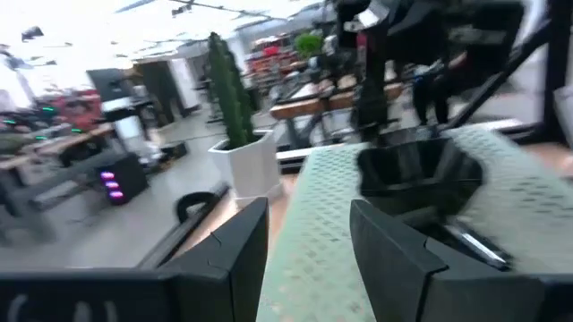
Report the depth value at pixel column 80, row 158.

352.4 cm

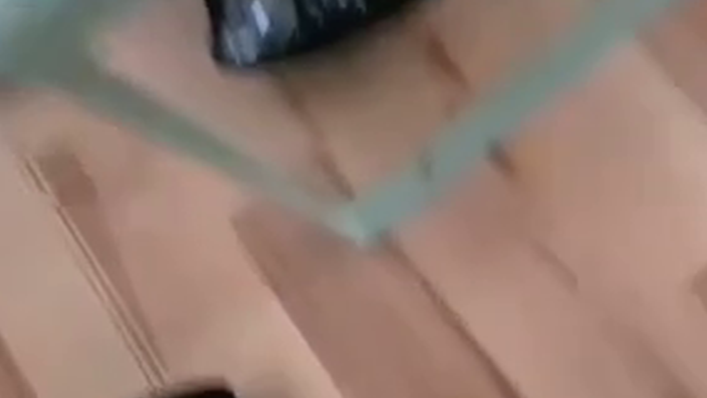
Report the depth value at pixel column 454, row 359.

23.5 cm

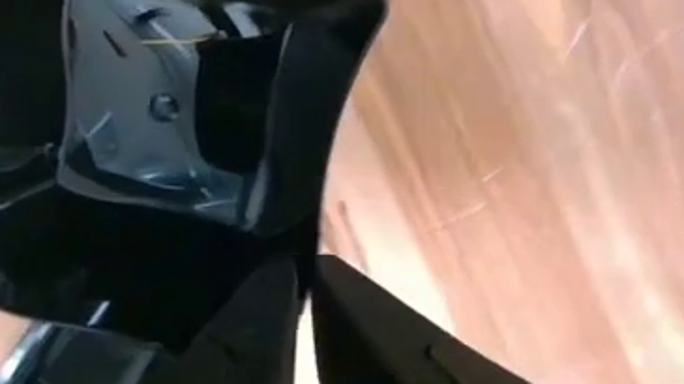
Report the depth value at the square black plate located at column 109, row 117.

12.1 cm

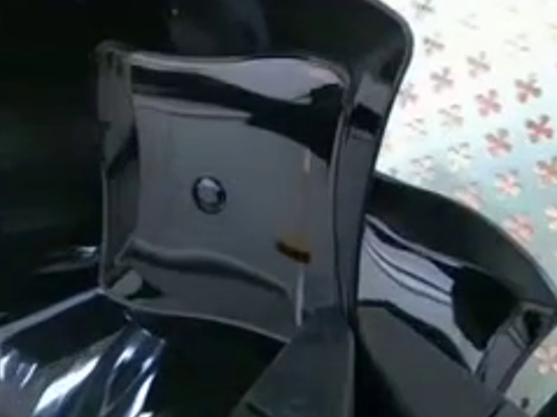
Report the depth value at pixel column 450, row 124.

20.5 cm

